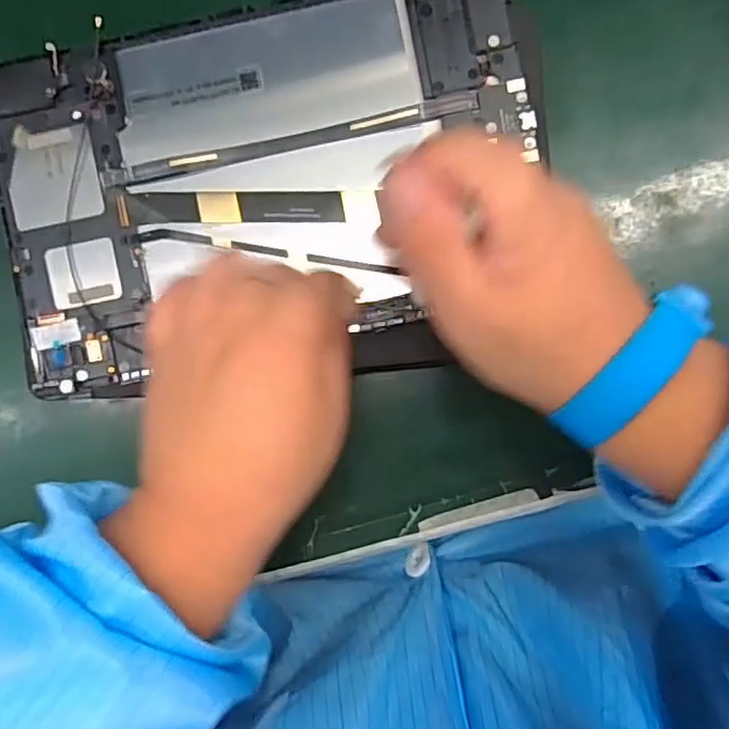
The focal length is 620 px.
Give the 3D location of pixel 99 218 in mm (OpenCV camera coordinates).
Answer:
(-120, -66, 289)

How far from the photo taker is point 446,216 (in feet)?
0.629

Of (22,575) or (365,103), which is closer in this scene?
(22,575)

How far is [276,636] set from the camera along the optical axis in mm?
327

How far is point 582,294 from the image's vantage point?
19.8 cm

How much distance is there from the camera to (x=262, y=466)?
0.715ft

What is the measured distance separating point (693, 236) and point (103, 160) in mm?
278

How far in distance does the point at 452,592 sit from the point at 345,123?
231 mm

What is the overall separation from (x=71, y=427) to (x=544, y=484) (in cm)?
26.5

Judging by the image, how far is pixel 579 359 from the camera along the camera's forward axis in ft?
0.671

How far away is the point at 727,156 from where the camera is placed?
296 millimetres

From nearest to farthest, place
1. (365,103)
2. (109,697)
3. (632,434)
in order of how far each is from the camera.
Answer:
(109,697), (632,434), (365,103)

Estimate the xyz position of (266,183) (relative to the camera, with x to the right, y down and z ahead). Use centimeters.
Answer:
(-4.4, -8.1, 28.5)

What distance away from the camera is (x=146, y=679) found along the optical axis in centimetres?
19.2

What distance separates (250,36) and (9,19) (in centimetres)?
12.8

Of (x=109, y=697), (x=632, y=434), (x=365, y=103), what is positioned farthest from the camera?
(x=365, y=103)

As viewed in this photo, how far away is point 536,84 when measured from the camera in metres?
0.277

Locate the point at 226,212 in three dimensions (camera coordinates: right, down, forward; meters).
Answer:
(-0.062, -0.069, 0.286)

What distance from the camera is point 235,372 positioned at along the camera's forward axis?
0.223 metres

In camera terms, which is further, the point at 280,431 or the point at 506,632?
the point at 506,632

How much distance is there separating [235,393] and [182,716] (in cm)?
10.6

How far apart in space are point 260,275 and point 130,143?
0.102 m
